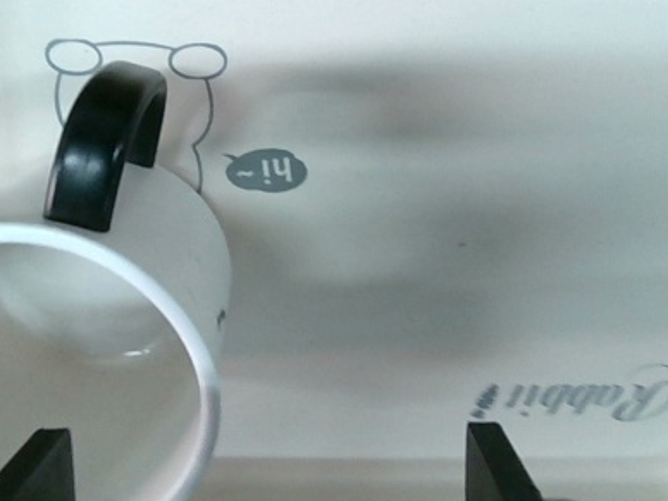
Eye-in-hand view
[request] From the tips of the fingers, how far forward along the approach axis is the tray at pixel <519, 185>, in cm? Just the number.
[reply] 8.1
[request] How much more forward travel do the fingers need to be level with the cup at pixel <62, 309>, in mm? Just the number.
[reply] 83
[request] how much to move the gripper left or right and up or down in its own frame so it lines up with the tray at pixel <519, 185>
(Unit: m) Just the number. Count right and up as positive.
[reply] [0.084, 0.056]
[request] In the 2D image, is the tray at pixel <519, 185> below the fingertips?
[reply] no
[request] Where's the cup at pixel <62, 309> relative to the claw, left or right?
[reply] left
